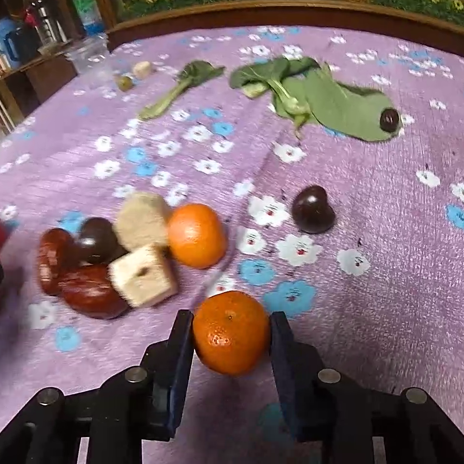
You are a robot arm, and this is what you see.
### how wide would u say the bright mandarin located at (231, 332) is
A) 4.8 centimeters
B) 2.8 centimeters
B)

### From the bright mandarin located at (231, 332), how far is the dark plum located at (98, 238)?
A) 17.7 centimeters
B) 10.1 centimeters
B)

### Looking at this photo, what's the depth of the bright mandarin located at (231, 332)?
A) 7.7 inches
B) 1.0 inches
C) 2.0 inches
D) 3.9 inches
D)

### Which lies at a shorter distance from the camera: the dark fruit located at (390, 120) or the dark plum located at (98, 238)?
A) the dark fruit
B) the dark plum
B)

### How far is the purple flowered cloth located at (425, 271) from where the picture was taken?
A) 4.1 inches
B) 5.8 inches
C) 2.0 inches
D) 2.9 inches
B)

